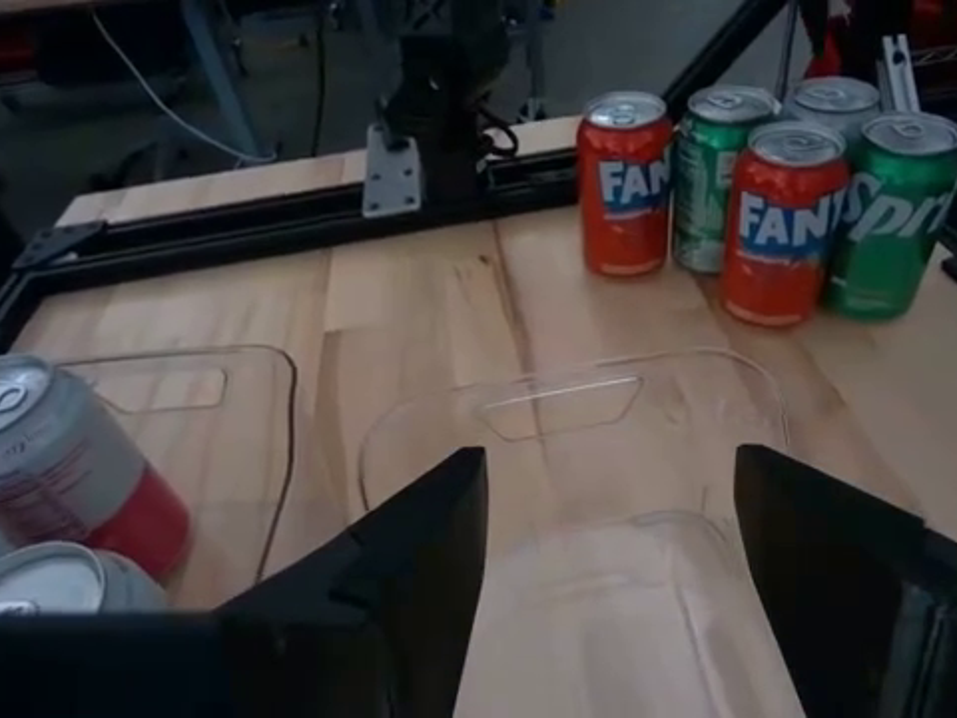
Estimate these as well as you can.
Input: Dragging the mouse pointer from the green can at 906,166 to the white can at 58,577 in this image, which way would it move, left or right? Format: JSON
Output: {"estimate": "left"}
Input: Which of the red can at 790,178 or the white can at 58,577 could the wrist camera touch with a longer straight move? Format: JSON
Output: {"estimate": "the red can"}
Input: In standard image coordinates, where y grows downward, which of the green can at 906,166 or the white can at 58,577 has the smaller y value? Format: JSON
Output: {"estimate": "the green can"}
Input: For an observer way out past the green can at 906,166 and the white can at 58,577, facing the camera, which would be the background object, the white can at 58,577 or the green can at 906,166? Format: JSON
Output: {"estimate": "the white can"}
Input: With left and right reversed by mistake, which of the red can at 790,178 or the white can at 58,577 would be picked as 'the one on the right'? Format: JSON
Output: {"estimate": "the white can"}
